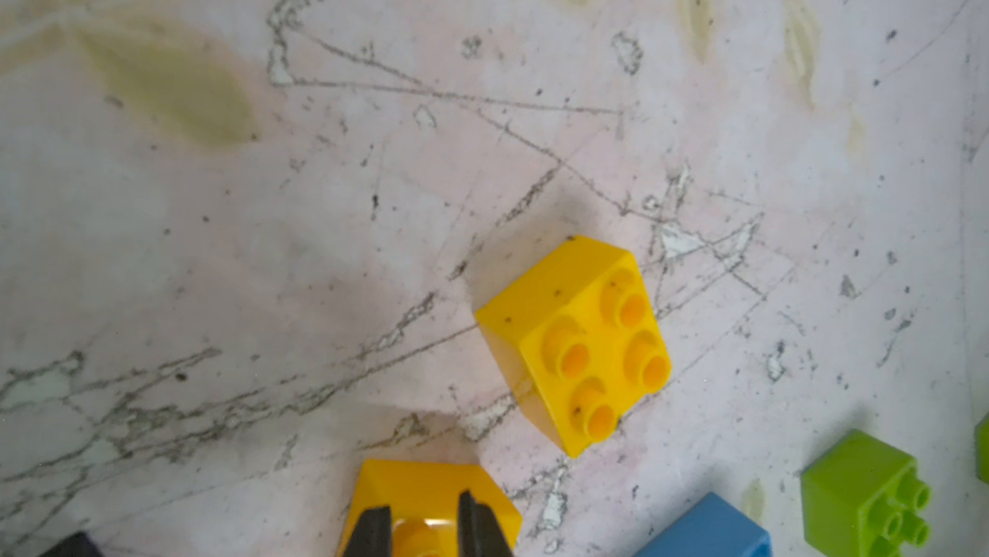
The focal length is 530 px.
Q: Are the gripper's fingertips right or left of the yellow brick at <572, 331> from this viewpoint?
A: left
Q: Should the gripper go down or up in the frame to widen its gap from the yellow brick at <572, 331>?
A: down
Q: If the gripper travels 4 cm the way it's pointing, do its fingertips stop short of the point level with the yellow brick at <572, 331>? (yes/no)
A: No.
